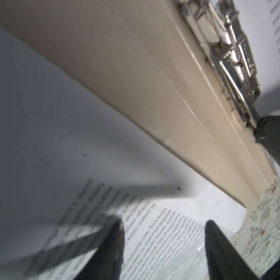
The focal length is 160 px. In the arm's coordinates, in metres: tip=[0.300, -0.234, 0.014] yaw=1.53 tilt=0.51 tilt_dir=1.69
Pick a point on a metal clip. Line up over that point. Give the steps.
Metal clip: pixel (230, 55)
Spot straight below the gripper: (157, 223)
Offset right in the image ≈ 0.041 m
Offset up in the image ≈ 0.090 m
Image right, in the arm's axes = (cos(yaw), sin(yaw)) = (cos(1.53), sin(1.53)) = (0.041, 0.999)
Image up, in the arm's axes = (-sin(yaw), cos(yaw)) = (-0.999, 0.041)
Move = offset right × image right + offset up × image up = 0.041 × (0.041, 0.999) + 0.090 × (-0.999, 0.041) = (-0.088, 0.045) m
Target = tip + move = (0.300, -0.234) + (-0.088, 0.045) = (0.212, -0.189) m
Distance to move = √((-0.088)² + 0.045²) = 0.099 m
Lined up before the move (within 0.02 m)? 0.099 ≥ 0.02, so no
